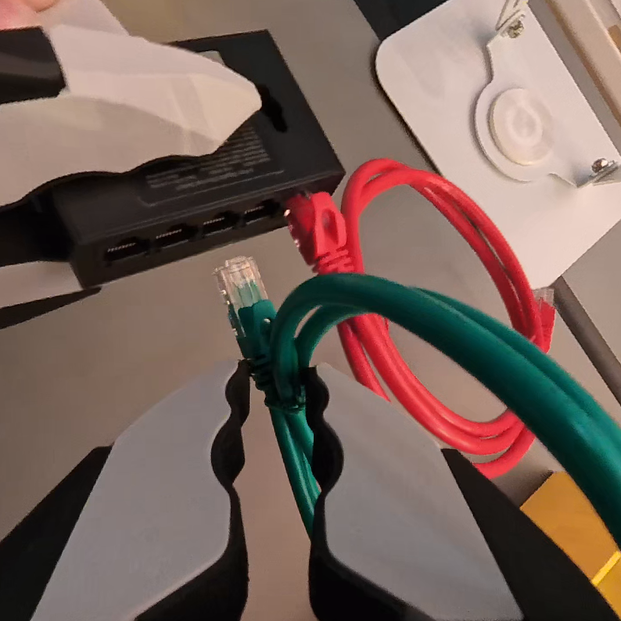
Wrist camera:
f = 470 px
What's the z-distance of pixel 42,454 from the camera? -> About 25.1cm from the camera.
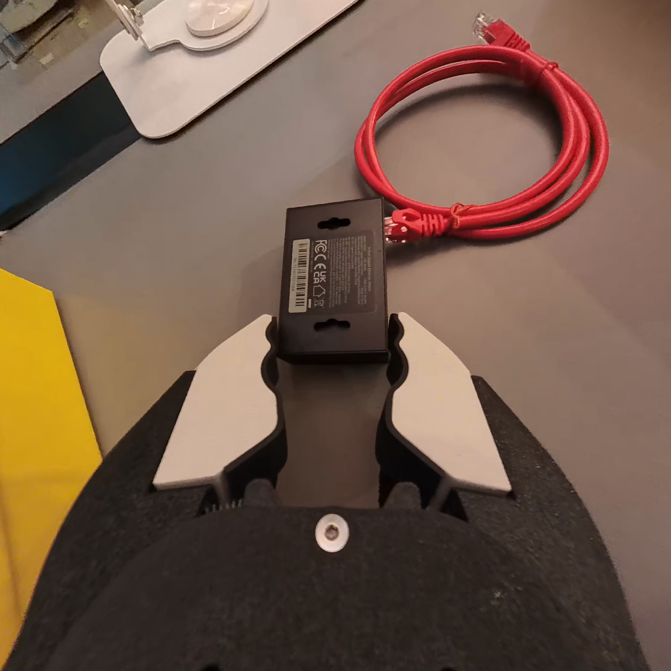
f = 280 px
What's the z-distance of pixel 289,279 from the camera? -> About 13.9cm from the camera.
